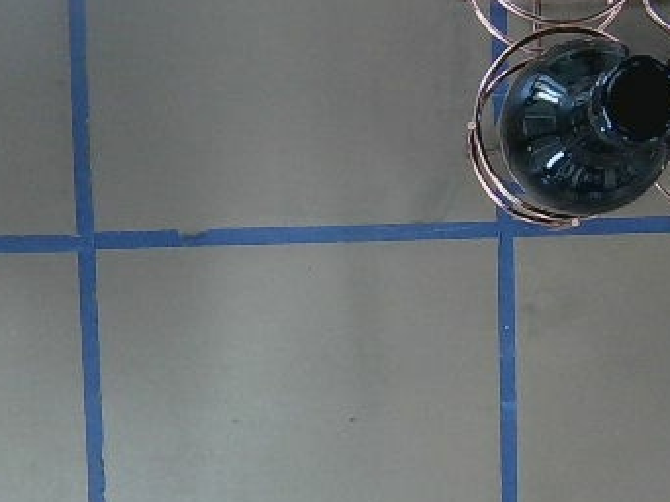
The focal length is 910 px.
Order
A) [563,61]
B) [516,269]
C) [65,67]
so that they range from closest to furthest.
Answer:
[563,61]
[516,269]
[65,67]

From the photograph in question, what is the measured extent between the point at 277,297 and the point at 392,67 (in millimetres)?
149

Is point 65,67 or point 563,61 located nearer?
point 563,61

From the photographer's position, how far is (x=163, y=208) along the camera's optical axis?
0.547 metres

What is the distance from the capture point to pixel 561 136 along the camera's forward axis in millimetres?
341

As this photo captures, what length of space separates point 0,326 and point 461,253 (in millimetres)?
273

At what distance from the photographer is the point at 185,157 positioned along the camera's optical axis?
1.787 ft

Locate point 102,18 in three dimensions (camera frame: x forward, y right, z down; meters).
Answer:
(0.550, -0.131, -0.133)

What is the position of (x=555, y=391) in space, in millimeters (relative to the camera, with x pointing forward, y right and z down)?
(516, 129, 82)

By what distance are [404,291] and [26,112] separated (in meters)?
0.241

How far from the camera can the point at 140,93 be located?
54.8 cm

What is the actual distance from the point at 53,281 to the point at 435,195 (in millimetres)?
229

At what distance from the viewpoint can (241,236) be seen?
541mm

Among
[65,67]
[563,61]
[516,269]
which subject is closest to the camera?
[563,61]

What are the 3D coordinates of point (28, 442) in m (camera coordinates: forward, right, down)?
(0.558, -0.180, 0.113)

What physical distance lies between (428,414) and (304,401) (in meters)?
0.073

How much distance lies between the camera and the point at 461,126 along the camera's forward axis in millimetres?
524

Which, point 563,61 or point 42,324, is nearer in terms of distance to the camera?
point 563,61

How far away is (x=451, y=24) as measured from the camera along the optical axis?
52.4 cm

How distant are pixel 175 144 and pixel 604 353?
0.278 metres

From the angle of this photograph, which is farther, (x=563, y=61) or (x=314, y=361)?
(x=314, y=361)

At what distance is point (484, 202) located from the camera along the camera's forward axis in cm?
52.2

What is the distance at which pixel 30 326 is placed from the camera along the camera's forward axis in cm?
55.7
